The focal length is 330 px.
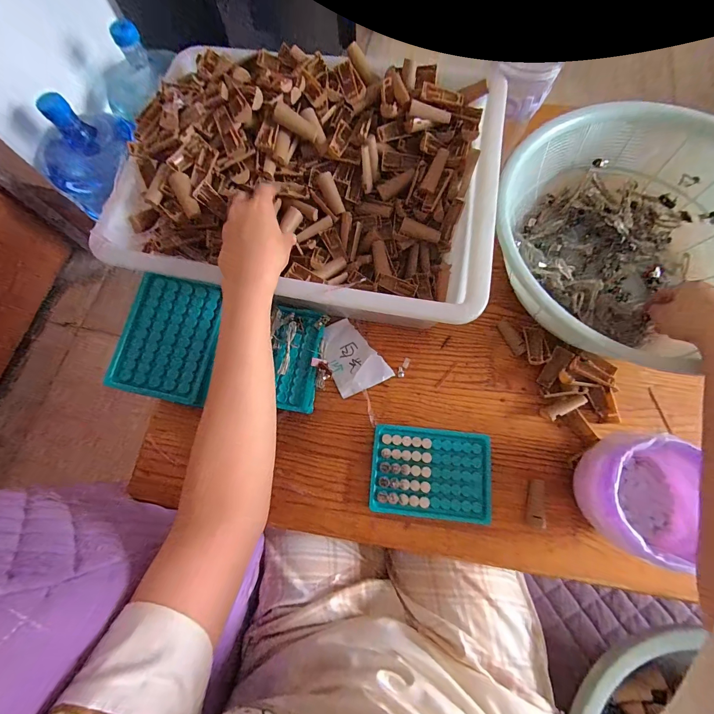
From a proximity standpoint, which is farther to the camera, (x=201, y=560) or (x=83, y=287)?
(x=83, y=287)

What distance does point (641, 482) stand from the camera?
1.162 ft

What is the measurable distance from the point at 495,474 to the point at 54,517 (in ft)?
1.38

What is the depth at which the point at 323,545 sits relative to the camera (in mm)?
410

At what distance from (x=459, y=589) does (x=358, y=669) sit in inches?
4.93

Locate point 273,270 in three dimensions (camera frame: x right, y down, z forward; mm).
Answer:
(-76, -78, 302)

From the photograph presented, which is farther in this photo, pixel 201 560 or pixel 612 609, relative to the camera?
pixel 612 609

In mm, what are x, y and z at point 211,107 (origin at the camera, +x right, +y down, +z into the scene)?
(-154, -264, 353)

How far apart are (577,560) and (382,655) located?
0.737 feet

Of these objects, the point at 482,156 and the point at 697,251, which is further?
the point at 697,251

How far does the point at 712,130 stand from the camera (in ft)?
1.25

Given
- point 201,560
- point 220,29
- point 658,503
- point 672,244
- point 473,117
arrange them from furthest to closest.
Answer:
point 220,29 → point 672,244 → point 473,117 → point 658,503 → point 201,560

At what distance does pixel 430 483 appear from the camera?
373 millimetres

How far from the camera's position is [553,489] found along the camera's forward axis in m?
0.37

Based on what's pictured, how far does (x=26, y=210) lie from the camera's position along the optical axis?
88.6 cm

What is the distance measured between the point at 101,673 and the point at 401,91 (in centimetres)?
55.1

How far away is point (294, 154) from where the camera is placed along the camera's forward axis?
0.40 metres

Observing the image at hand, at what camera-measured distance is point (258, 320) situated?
0.30m

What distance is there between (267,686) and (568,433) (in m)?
0.42

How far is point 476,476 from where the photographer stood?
1.230 ft

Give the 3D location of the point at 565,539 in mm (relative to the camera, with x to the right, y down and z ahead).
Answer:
(225, 197, 360)

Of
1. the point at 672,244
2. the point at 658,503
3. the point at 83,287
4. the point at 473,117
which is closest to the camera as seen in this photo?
the point at 658,503

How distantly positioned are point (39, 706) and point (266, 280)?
292mm
